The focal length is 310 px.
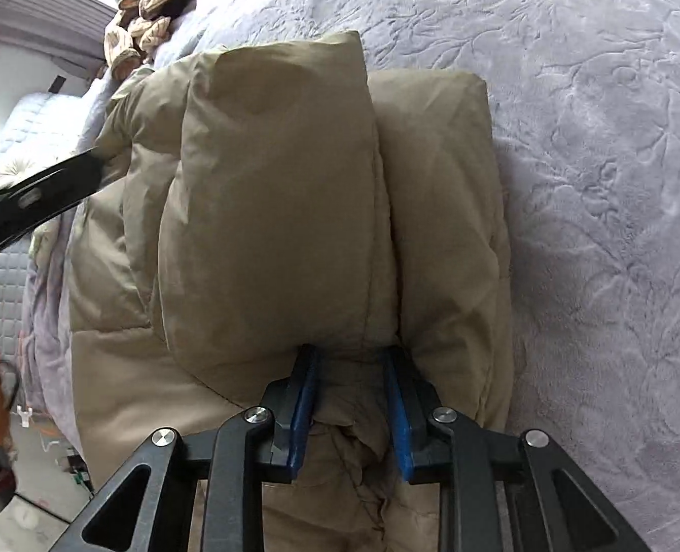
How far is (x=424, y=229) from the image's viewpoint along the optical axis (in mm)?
96

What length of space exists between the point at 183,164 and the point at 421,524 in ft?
0.53

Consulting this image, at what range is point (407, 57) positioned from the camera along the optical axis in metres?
0.19

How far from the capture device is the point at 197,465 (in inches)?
2.51

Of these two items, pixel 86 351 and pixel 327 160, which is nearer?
pixel 327 160

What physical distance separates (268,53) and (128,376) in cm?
15.7

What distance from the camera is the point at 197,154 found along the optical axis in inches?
3.45

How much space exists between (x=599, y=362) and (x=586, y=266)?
0.05 metres

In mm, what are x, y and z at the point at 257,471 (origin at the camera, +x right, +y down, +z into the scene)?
(-20, 46, 62)

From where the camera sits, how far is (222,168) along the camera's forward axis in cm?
8.6

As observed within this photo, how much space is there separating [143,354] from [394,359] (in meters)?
0.12

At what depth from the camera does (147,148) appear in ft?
0.44

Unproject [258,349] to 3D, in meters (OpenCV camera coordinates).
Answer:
(-0.029, 0.026, 0.107)

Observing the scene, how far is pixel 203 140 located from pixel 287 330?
2.72 inches

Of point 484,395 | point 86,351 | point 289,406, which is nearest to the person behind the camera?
point 289,406

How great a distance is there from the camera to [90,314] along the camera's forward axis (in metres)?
0.13

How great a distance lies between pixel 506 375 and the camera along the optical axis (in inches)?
4.72

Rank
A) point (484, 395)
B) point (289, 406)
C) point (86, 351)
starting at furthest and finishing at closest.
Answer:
point (86, 351) > point (484, 395) > point (289, 406)

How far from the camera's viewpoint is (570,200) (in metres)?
0.13

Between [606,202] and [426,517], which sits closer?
[426,517]

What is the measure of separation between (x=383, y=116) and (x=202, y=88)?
6.3 cm

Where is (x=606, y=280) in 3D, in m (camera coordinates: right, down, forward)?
(0.138, 0.002, 0.118)

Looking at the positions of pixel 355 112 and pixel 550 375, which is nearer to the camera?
pixel 355 112
